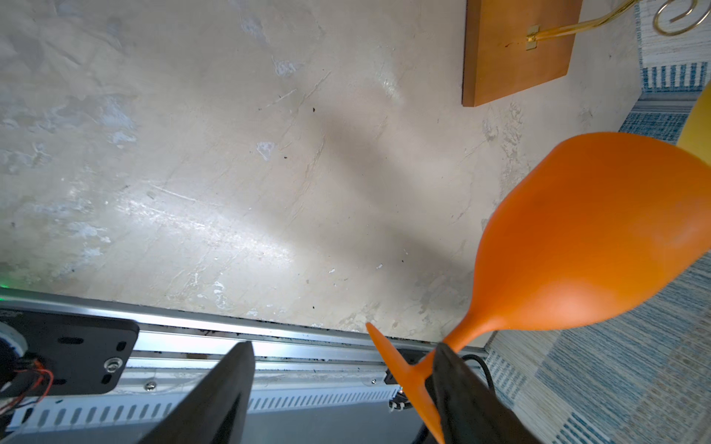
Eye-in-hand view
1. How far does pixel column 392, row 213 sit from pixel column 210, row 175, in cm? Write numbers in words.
Twenty-three centimetres
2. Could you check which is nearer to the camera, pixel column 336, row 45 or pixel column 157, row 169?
Pixel column 157, row 169
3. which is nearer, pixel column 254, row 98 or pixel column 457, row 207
Pixel column 254, row 98
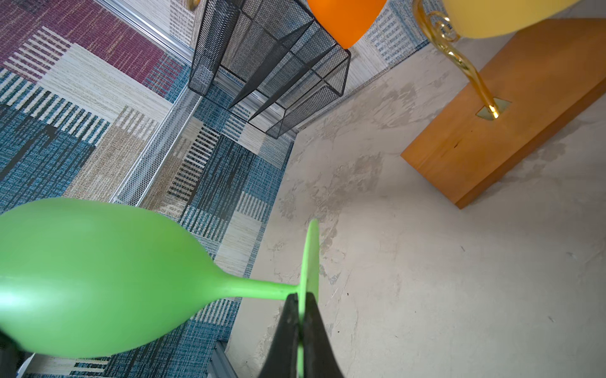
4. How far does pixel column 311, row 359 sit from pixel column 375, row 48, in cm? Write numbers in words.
Sixty centimetres
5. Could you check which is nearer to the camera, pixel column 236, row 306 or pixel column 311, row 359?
Pixel column 311, row 359
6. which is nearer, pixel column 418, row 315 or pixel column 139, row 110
Pixel column 418, row 315
